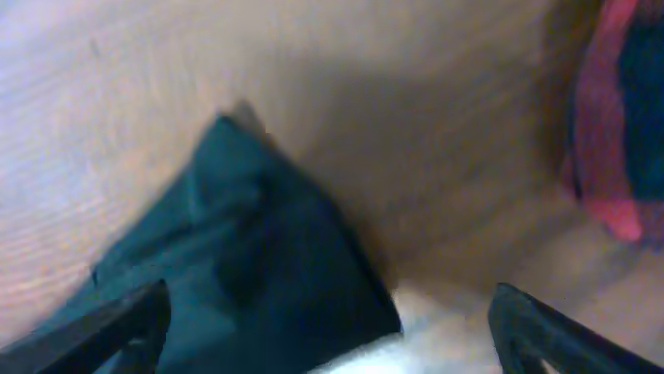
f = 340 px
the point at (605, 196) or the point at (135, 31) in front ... the point at (605, 196)
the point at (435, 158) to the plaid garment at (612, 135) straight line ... 0.056 metres
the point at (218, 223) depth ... 0.155 metres
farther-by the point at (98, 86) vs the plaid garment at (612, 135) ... 0.096 metres
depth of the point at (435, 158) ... 0.135 metres
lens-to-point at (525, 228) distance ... 0.123 metres
